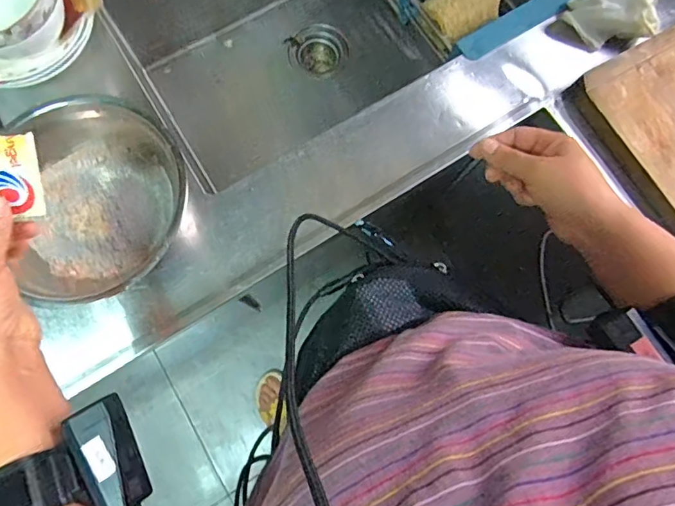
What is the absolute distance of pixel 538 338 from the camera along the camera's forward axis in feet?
1.276

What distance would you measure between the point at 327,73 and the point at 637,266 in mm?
657

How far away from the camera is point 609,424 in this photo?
0.226 m

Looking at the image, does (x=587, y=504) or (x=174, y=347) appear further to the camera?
(x=174, y=347)

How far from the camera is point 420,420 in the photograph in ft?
0.845

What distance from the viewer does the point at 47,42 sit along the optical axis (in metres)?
0.572

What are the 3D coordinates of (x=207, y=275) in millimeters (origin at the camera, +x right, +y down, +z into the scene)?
(-160, 24, 601)

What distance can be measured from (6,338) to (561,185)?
1.386ft

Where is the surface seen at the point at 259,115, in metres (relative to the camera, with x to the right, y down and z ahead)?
(-0.150, -0.264, 0.910)

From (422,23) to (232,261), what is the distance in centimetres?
45.3

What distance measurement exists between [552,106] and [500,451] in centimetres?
57.2

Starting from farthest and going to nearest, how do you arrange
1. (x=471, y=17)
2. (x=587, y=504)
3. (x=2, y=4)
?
(x=471, y=17) > (x=2, y=4) > (x=587, y=504)

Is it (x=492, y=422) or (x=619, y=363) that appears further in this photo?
(x=619, y=363)

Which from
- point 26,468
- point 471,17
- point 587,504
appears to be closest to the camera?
point 587,504

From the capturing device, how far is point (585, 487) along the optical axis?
20.0 cm

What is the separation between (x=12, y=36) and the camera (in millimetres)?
505

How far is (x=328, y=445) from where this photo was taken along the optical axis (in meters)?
0.269

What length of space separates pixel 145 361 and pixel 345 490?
1.192m

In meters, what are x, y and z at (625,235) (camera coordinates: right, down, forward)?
(0.214, -0.016, 0.379)

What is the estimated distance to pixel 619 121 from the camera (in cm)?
61.9

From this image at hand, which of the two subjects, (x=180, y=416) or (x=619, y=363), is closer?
(x=619, y=363)

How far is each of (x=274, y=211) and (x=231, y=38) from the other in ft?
1.505

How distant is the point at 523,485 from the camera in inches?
8.11
